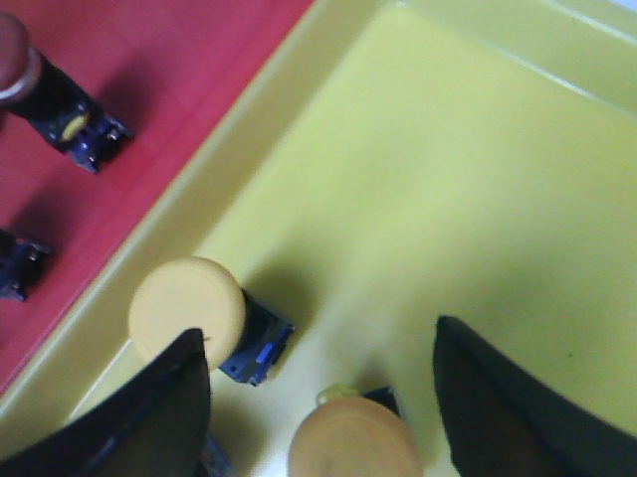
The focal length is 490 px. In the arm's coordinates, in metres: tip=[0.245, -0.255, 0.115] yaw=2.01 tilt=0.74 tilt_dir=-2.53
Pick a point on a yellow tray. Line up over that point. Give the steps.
Yellow tray: at (425, 159)
Going straight down, the gripper lands at: (365, 384)
Offset right in the image ≈ 0.036 m
Offset up in the image ≈ 0.102 m
Image right, in the arm's axes = (cos(yaw), sin(yaw)) = (cos(2.01), sin(2.01)) = (-0.425, 0.905)
Image up, in the arm's axes = (-sin(yaw), cos(yaw)) = (-0.905, -0.425)
Move = offset right * image right + offset up * image up = 0.036 * (-0.425, 0.905) + 0.102 * (-0.905, -0.425) = (-0.108, -0.011) m
Goal = tip + move = (0.245, -0.255) + (-0.108, -0.011) = (0.137, -0.266) m
Distance to move = sqrt((-0.108)^2 + (-0.011)^2) = 0.109 m
Already lined up (within 0.02 m)? 0.109 >= 0.02, so no
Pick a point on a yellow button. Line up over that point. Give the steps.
Yellow button: at (191, 292)
Going straight down, the gripper lands at: (365, 384)
Offset right in the image ≈ -0.047 m
Offset up in the image ≈ 0.025 m
Image right, in the arm's axes = (cos(yaw), sin(yaw)) = (cos(2.01), sin(2.01)) = (-0.425, 0.905)
Image up, in the arm's axes = (-sin(yaw), cos(yaw)) = (-0.905, -0.425)
Move = offset right * image right + offset up * image up = -0.047 * (-0.425, 0.905) + 0.025 * (-0.905, -0.425) = (-0.003, -0.053) m
Goal = tip + move = (0.245, -0.255) + (-0.003, -0.053) = (0.242, -0.308) m
Distance to move = sqrt((-0.003)^2 + (-0.053)^2) = 0.053 m
Already lined up (within 0.02 m)? 0.053 >= 0.02, so no
